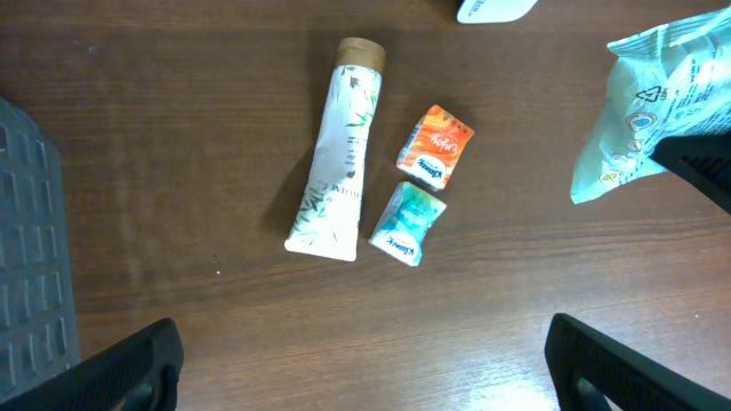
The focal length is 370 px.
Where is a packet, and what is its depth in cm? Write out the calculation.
Pixel: (412, 211)
Opposite edges: (391, 256), (424, 191)
Span in pixels = √((424 − 391)² + (256 − 191)²) = 73 px
Physical span ≈ 7.3 cm
Depth = focal length × physical span / span in pixels = 370 × 7.3 / 73 = 37.0 cm
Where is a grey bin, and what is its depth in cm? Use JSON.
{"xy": [39, 337], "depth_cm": 26.3}
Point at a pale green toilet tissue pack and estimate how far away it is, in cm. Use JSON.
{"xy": [668, 83], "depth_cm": 17.5}
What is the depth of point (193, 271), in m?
0.35
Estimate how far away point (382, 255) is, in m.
0.39
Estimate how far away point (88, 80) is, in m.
0.34
